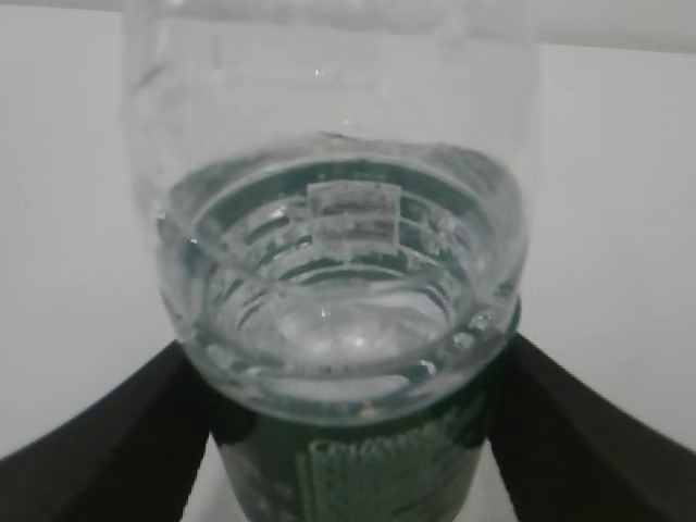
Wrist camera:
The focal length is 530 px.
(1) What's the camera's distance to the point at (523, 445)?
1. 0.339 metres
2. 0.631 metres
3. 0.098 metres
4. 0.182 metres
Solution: 3.
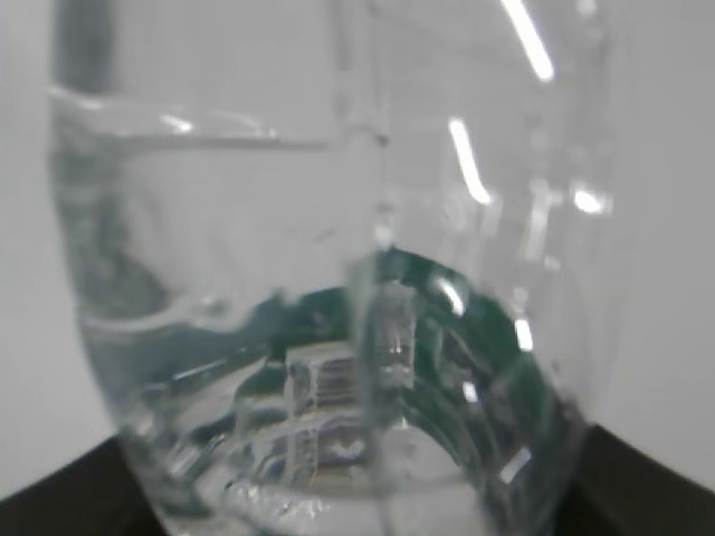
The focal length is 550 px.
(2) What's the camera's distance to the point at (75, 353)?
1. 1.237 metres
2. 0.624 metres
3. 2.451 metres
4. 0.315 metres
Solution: 4.
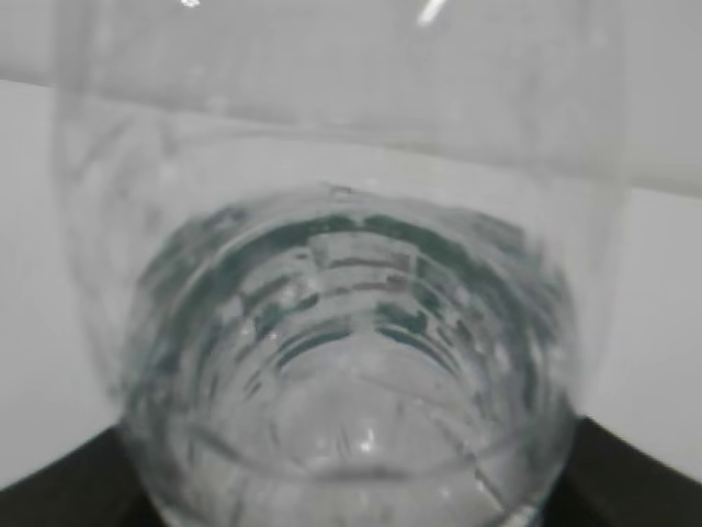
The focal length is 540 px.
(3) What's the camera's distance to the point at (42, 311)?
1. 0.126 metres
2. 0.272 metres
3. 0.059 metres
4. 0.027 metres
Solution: 2.
